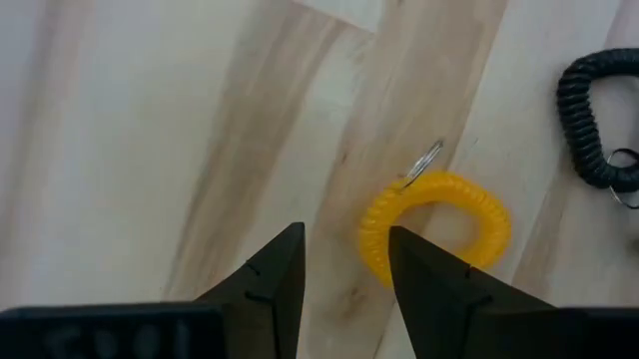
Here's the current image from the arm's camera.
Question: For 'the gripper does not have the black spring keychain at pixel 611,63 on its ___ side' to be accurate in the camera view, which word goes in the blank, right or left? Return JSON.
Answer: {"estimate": "left"}

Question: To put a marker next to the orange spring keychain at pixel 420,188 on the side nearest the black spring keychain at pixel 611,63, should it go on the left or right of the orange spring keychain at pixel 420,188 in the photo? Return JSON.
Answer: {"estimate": "right"}

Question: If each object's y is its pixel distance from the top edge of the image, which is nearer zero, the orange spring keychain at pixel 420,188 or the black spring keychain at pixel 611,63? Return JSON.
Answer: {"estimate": "the black spring keychain"}

